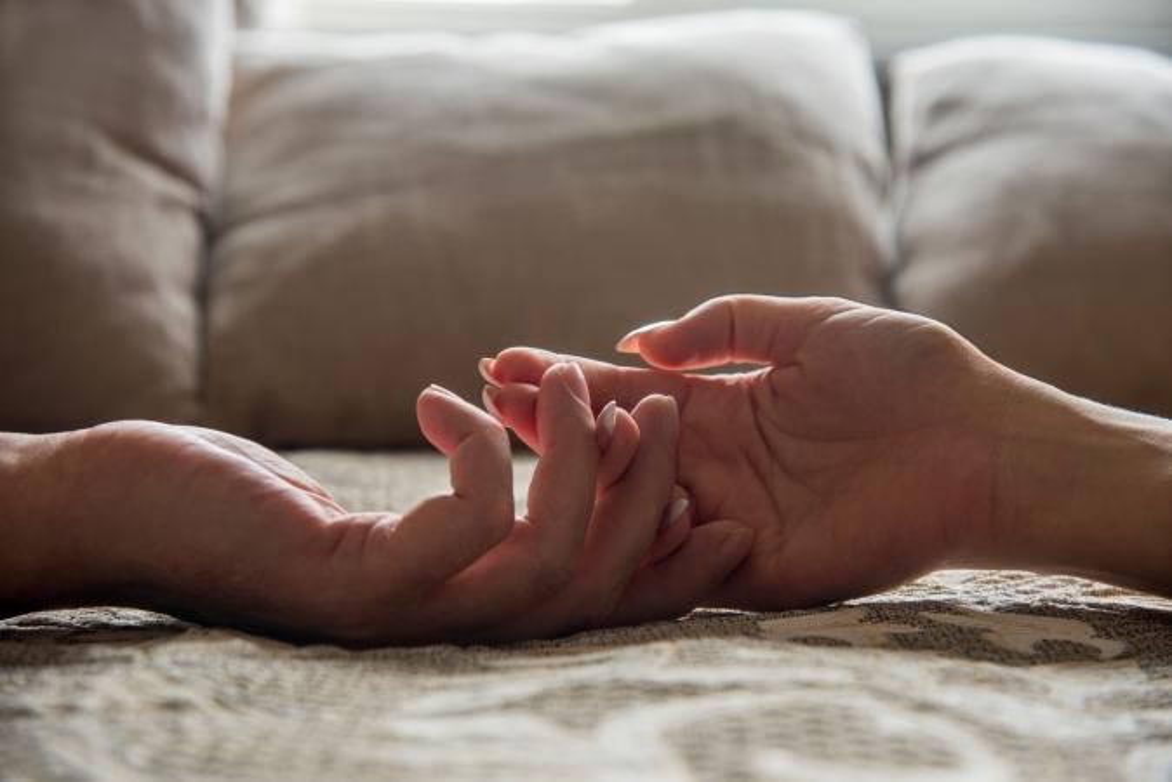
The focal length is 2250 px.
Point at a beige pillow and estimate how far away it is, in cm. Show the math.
Position in the image: (522, 200)
Opposite edges: (214, 278), (877, 112)
Apparent size = √((877 − 214)² + (278 − 112)²) = 683 px
True size ≈ 58.0 cm
Distance from the camera = focal length × true size / apparent size = 2250 × 58.0 / 683 = 191.1 cm
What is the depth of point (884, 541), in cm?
122.9
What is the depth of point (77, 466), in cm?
116.0
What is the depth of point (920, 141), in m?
2.101
